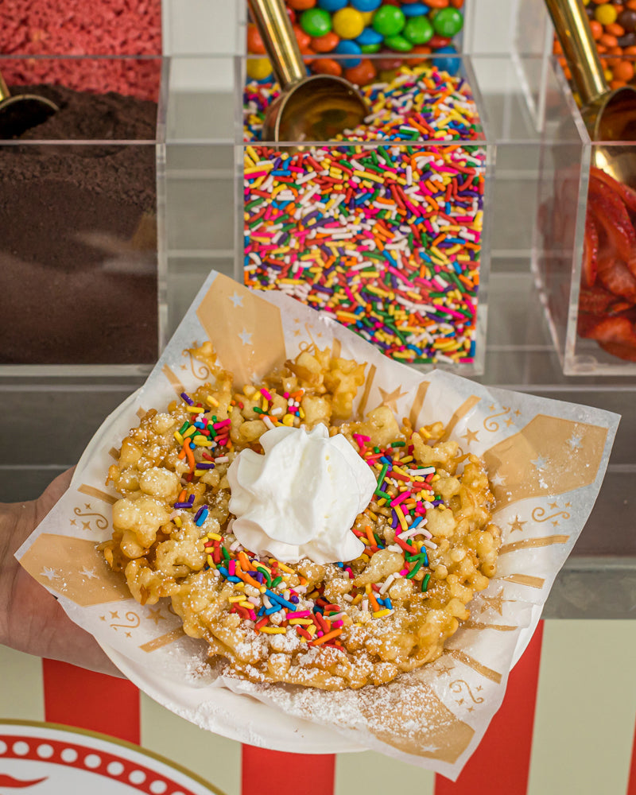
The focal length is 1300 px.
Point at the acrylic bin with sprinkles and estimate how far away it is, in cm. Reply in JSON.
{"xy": [380, 214], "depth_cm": 71.3}
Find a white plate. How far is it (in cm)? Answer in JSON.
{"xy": [242, 707], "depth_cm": 55.3}
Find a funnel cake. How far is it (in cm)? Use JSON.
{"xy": [302, 594], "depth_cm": 59.1}
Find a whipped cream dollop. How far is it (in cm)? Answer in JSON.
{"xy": [300, 495], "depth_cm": 60.0}
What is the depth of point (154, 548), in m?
0.599
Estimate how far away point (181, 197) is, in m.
0.721
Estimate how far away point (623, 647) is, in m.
0.641
